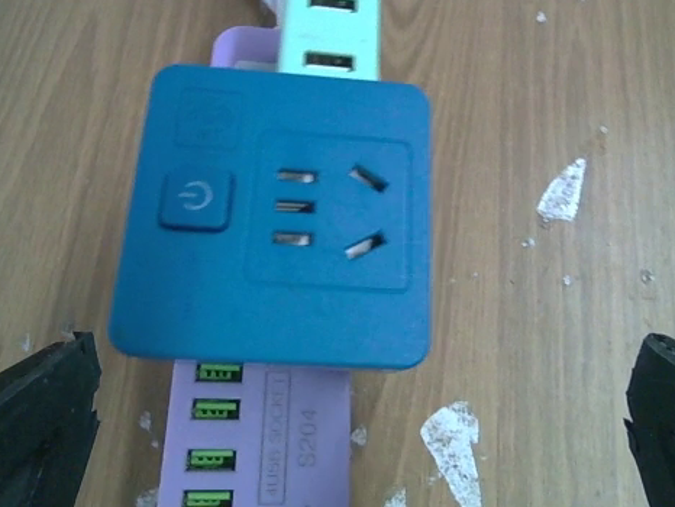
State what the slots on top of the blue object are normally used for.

They are normally used for plugging in electrical devices to get power.

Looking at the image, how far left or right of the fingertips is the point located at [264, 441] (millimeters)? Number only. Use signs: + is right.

-22

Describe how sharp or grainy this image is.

The image is somewhat soft and grainy, though the main objects are still clear.

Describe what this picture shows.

A blue power socket block sits over a purple USB socket strip, with a mint-green piece behind it, on a wood-grain surface with whitish chipped patches, and dark gripper fingers show at both sides.

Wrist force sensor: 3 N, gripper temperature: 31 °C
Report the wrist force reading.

The wrist force sensor reads 3 N.

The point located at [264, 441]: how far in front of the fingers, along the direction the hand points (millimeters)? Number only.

21

